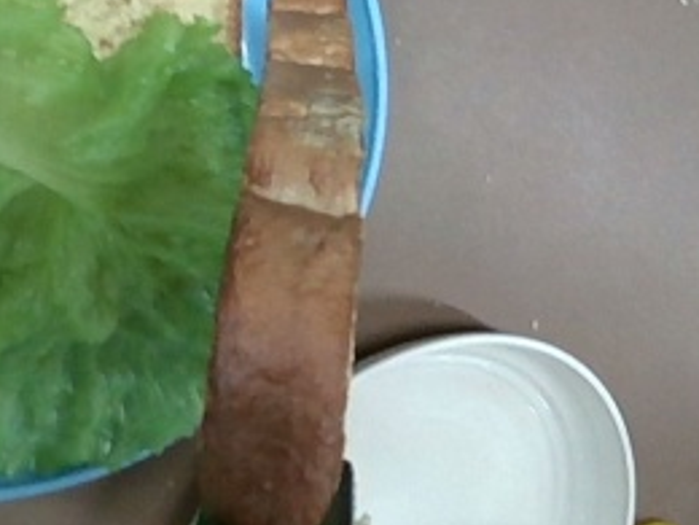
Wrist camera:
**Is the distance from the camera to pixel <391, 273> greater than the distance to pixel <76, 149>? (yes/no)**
yes

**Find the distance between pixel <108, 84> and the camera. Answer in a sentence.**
Seen from the camera, pixel <108, 84> lies at a depth of 23.7 centimeters.

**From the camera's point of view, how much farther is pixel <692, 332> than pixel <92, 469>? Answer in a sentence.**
From the viewpoint, pixel <692, 332> is farther than pixel <92, 469> by approximately 16.3 centimeters.

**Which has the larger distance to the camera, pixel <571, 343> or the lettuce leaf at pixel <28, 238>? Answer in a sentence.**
Of the pair pixel <571, 343> and the lettuce leaf at pixel <28, 238>, the one farther out is pixel <571, 343>.

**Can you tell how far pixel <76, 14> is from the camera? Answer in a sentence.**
In this image, the depth of pixel <76, 14> is roughly 24.7 centimeters.

